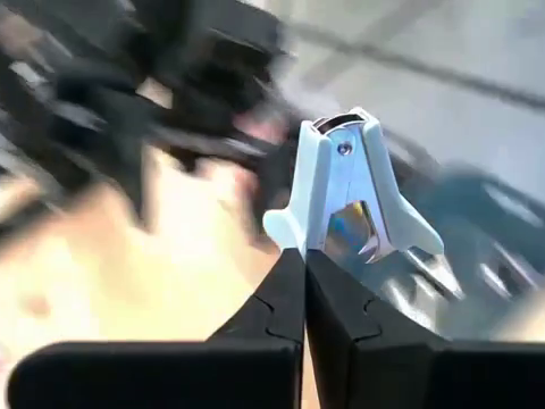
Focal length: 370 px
**How much distance separates the camera from the point at [489, 207] (inches)?**
16 inches

**How far back is the point at [198, 218] relative to the point at [394, 357], as seen by the camera (inches)?**
20 inches

**Looking at this photo, what's the depth of the point at [228, 147] (inches)?**
10 inches

**As seen in the photo, which lies farther from the camera: the point at [64, 295] or the point at [425, 126]?**
the point at [425, 126]

